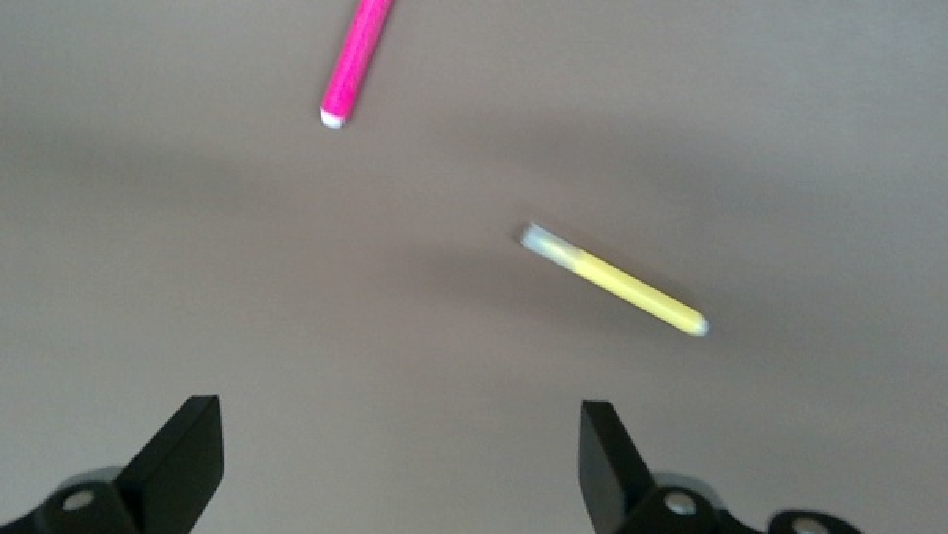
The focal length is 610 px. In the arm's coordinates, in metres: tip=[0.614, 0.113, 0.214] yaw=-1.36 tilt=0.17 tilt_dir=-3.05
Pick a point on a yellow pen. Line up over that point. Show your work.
Yellow pen: at (616, 282)
Going straight down, the gripper lands at: (433, 188)
Offset right in the picture ≈ 0.117 m
Offset up in the picture ≈ -0.062 m
Picture right, in the arm's axes = (cos(yaw), sin(yaw)) = (cos(-1.36), sin(-1.36)) = (0.209, -0.978)
Picture up, in the arm's axes = (-sin(yaw), cos(yaw)) = (0.978, 0.209)
Move = offset right * picture right + offset up * picture up = 0.117 * (0.209, -0.978) + (-0.062) * (0.978, 0.209) = (-0.036, -0.127) m
New position = tip + move = (0.614, 0.113) + (-0.036, -0.127) = (0.578, -0.014) m
Length of the move = sqrt((-0.036)^2 + (-0.127)^2) = 0.132 m
Lined up to begin with (within 0.02 m)? 0.132 >= 0.02, so no
